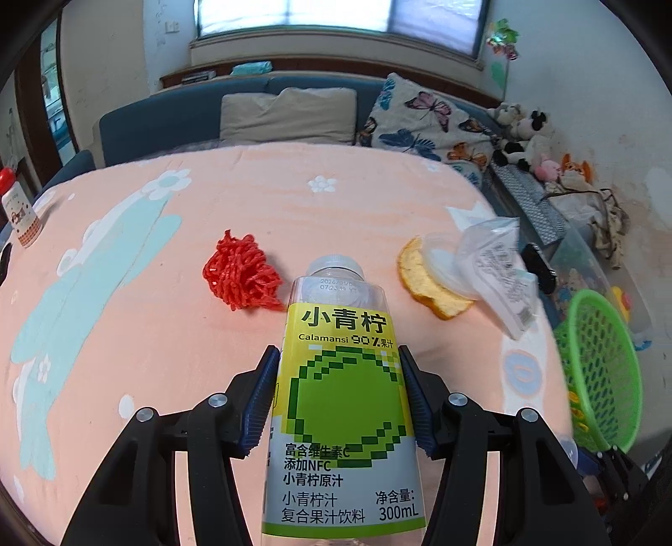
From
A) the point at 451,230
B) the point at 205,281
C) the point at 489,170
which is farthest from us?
the point at 489,170

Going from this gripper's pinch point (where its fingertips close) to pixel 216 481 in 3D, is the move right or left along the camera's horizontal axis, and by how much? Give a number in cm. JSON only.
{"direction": "left", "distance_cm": 2.9}

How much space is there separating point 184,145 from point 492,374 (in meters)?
1.382

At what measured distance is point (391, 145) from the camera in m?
0.903

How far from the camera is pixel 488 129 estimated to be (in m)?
0.895

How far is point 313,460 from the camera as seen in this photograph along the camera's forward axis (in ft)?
0.232

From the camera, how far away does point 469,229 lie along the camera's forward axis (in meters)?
0.215

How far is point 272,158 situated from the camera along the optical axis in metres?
0.384

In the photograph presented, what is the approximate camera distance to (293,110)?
0.850 m

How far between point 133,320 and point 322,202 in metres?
0.262

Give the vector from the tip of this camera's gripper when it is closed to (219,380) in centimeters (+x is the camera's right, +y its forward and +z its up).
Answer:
(-8.9, 4.7, -3.9)

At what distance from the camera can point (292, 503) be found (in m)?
0.057

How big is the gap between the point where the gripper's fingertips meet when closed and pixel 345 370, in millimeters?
32

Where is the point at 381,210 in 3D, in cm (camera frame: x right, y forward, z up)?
(6.0, 32.1, 9.7)

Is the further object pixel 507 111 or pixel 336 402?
pixel 507 111

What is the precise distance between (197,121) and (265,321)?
119.2 cm

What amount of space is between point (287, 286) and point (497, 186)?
121.9 centimetres

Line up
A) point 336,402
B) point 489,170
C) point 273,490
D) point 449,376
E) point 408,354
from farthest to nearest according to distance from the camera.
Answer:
1. point 489,170
2. point 449,376
3. point 408,354
4. point 336,402
5. point 273,490

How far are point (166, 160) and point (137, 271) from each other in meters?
0.299

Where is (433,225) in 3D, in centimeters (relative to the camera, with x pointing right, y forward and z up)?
(12.8, 31.5, 7.9)

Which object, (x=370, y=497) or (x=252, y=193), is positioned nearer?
(x=370, y=497)

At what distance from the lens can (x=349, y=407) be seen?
0.087 meters

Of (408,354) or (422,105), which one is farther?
(422,105)

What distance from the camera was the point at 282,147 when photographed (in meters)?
0.407

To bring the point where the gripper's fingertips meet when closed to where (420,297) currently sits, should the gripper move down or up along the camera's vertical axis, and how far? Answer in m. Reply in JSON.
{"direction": "up", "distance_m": 0.024}

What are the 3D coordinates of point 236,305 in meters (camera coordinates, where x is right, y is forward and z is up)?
(-0.078, 0.194, -0.016)

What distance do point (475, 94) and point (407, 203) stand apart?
138.3 centimetres
